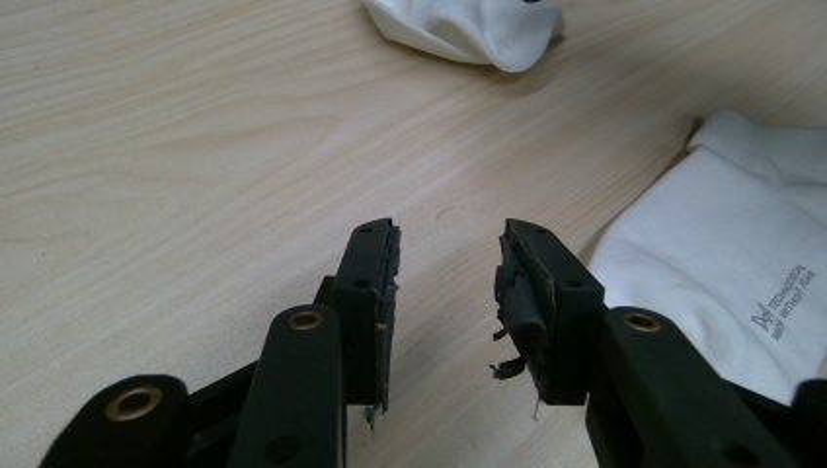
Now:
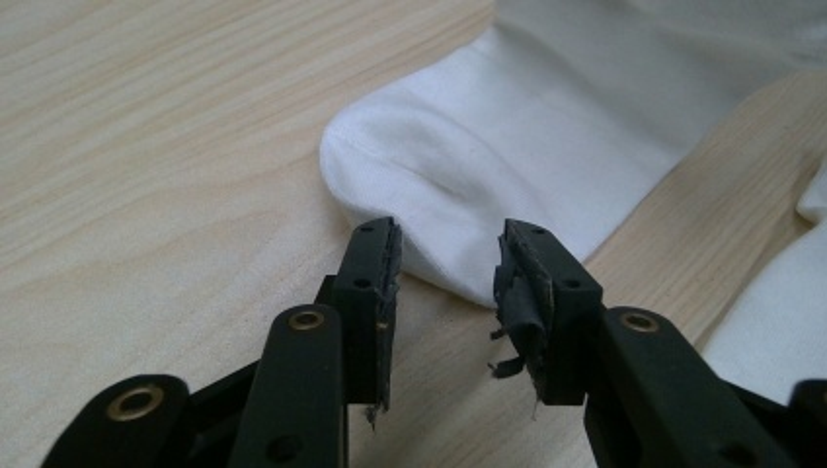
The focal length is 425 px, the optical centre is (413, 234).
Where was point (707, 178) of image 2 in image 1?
[630, 127]
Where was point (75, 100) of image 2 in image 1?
[184, 35]
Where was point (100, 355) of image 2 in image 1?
[217, 189]
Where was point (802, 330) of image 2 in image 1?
[681, 212]
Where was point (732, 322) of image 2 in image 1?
[638, 205]
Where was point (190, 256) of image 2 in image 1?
[274, 138]
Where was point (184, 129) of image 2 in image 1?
[265, 61]
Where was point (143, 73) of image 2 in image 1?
[232, 22]
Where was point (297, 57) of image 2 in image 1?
[344, 24]
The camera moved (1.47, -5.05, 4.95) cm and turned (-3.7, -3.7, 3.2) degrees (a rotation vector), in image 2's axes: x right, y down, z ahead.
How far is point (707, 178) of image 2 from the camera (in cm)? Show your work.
Same point in image 1: (630, 127)
Lens distortion: small
With the camera's turn undone = (630, 127) rotated by (3.7, 3.7, -3.2) degrees = (663, 79)
Parallax in y = 79 - 178 = -99 px
Pixels from centre = 79 - 234 = -155 px
Depth = (focal length * move down - pixels from centre * move ahead) / parallax = (425 * (-5.05) - (-155) * 4.95) / (-99) = (-2146.25 - (-767.25)) / (-99) = -1379 / (-99) = 13.9 cm
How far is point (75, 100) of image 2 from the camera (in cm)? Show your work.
Same point in image 1: (184, 35)
Lens distortion: small
With the camera's turn undone = (184, 35) rotated by (3.7, 3.7, -3.2) degrees = (200, 20)
Parallax in x = 200 - 75 = 125 px
Pixels from centre = 200 - 413 = -213 px
Depth = (focal length * move right - pixels from centre * move ahead) / parallax = (425 * 1.47 - (-213) * 4.95) / 125 = (624.75 - (-1054.35)) / 125 = 1679.1 / 125 = 13.4 cm
